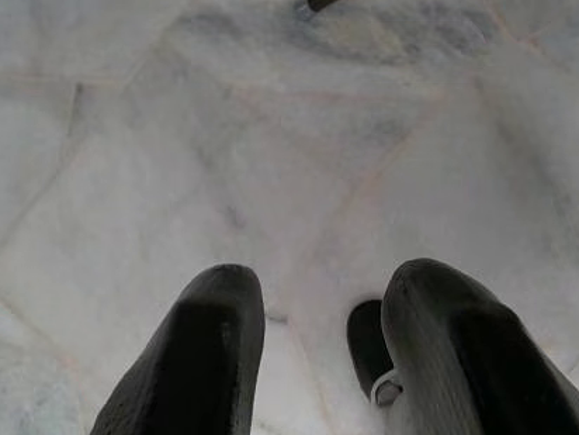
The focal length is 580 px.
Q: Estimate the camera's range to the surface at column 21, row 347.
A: 710 millimetres
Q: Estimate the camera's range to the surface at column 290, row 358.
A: 665 millimetres
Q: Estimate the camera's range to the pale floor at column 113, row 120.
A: 736 millimetres
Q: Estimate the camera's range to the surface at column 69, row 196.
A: 729 millimetres
